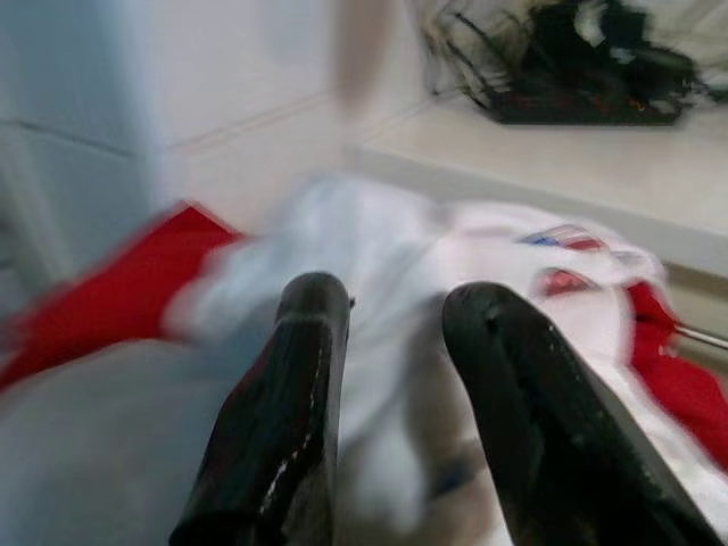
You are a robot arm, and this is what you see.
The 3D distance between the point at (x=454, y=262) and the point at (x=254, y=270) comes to 5.8 centimeters.
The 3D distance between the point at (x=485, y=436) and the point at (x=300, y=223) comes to 8.5 centimeters.
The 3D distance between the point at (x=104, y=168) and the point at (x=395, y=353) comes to 24.3 centimeters.
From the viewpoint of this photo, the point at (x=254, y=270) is 13.5 centimeters away.
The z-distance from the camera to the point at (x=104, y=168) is 27.3 centimeters.
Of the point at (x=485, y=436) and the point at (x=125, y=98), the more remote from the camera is the point at (x=125, y=98).
